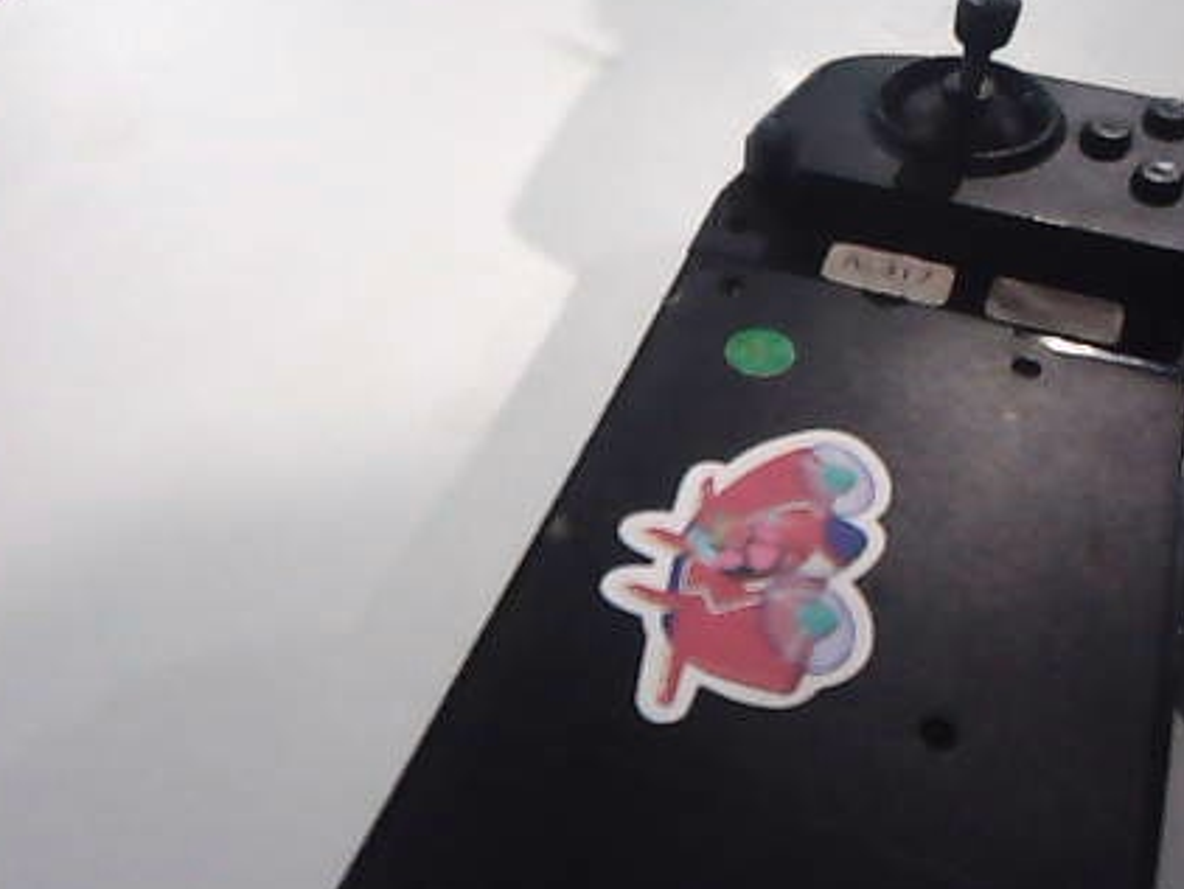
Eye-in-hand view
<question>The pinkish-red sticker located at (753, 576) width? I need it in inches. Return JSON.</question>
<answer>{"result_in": 1.3}</answer>
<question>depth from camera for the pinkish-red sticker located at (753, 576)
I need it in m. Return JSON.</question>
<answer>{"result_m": 0.161}</answer>
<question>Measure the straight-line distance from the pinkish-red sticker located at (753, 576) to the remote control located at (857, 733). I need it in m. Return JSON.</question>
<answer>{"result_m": 0.025}</answer>
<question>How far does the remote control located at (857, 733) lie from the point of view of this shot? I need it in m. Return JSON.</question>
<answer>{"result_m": 0.147}</answer>
